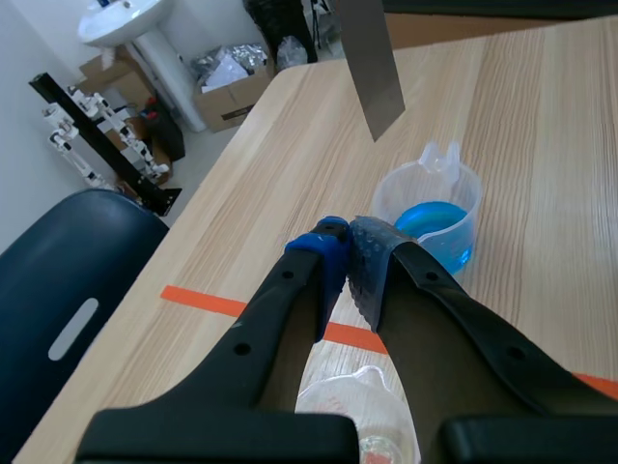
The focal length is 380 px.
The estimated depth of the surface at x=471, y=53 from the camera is 600 millimetres.
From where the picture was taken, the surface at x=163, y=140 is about 2241 millimetres away.
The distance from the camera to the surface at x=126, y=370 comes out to 442 millimetres.
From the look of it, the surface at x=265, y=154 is 626 millimetres from the camera.
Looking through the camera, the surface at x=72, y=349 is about 624 millimetres away.
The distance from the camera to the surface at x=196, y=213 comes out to 589 millimetres.
